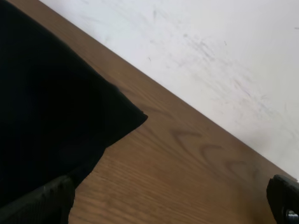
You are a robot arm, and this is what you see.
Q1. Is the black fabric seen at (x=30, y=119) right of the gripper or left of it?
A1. Left

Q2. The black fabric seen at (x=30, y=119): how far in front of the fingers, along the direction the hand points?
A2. Roughly 13.4 cm

